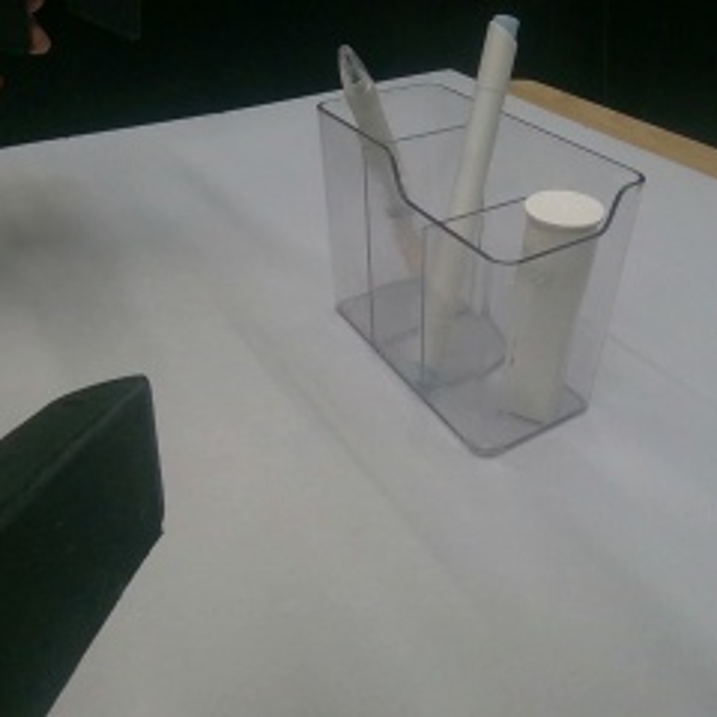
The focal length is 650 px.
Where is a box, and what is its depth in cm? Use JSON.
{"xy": [476, 291], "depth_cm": 21.0}
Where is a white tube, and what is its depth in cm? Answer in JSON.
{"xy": [566, 213], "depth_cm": 22.2}
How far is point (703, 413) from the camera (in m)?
0.27
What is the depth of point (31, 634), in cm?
6.1
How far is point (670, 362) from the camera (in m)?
0.29
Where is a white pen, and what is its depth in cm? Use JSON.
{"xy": [449, 261], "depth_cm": 21.6}
